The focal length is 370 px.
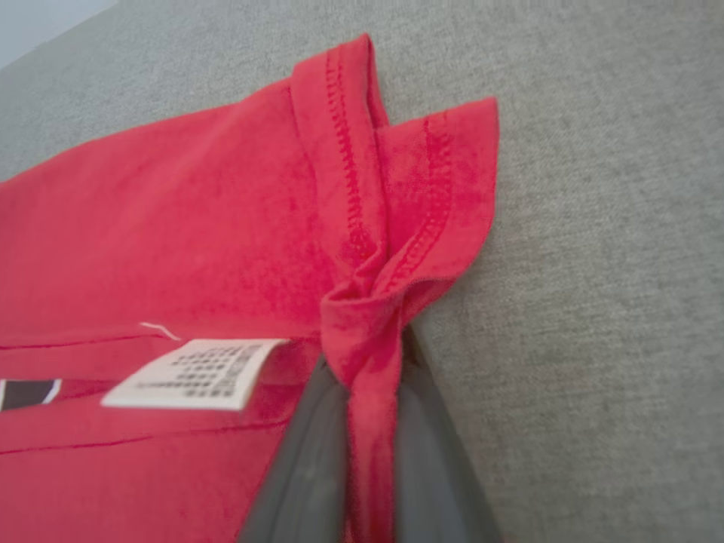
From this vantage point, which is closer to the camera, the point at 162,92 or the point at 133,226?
the point at 133,226

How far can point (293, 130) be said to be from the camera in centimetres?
12.0

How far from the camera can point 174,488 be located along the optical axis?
0.096 meters

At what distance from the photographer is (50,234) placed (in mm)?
144

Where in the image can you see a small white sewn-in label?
(195, 373)

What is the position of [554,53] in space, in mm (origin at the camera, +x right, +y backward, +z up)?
(61, -118, 70)

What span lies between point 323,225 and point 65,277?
0.097 m

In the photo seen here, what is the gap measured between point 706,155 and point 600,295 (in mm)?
48

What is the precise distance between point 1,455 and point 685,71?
245 millimetres

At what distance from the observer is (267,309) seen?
106mm

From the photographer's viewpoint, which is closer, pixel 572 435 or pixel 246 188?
pixel 572 435

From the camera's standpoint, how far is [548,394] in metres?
0.083

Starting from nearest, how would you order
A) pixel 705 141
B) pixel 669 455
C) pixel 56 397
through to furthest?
1. pixel 669 455
2. pixel 705 141
3. pixel 56 397

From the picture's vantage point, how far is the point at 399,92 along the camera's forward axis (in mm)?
132

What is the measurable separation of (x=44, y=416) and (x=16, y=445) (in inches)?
0.57

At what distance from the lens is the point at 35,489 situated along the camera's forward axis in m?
0.110

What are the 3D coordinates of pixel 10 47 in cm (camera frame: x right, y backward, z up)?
(-44.6, -48.8, 28.5)

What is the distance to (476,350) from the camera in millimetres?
92
